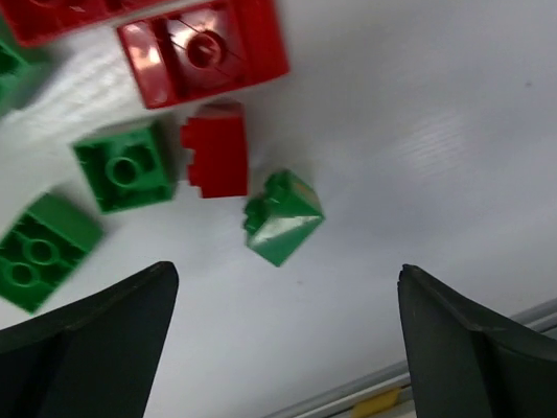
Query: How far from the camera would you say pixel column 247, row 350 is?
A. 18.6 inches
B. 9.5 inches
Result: B.
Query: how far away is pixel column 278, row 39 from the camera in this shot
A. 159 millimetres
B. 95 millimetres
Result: A.
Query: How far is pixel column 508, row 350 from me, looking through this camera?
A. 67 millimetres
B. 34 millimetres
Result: A.
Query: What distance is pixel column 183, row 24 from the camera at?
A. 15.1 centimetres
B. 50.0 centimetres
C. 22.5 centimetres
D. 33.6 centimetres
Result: A.
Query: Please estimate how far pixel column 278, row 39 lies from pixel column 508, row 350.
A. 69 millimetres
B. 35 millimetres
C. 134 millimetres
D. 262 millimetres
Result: C.
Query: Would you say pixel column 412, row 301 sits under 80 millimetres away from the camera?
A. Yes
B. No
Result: B.
